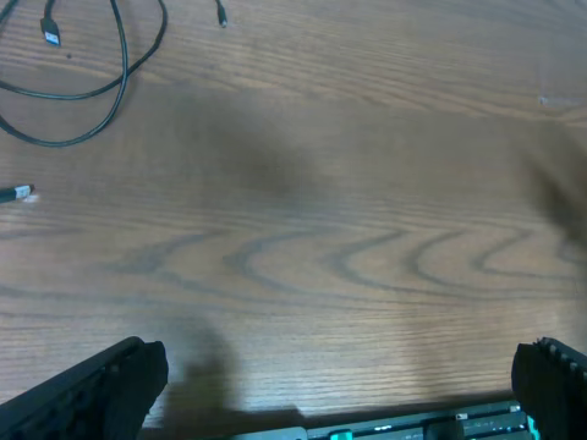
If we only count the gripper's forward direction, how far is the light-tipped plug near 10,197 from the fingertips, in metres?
About 0.283 m, forward only.

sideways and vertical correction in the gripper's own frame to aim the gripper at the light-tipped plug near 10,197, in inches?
It's 12.8 in to the left and 3.0 in down in the gripper's frame.

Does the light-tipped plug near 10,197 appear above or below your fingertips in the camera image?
The light-tipped plug near 10,197 appears above the fingertips in the camera image.

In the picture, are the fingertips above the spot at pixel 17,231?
No.

